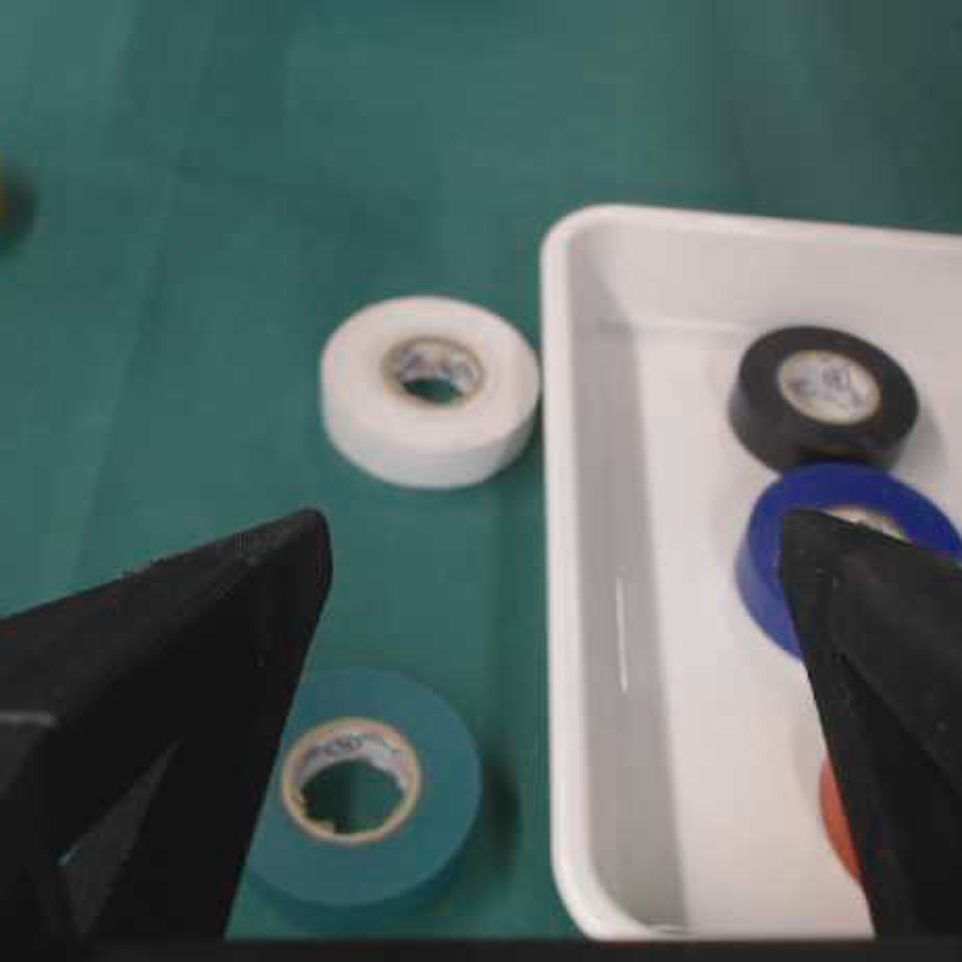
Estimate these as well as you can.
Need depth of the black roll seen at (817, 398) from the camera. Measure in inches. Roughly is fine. ~19 inches
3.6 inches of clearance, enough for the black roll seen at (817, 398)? Yes
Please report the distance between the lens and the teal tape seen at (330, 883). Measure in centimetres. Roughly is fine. ~35 centimetres
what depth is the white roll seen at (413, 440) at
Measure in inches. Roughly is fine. ~18 inches
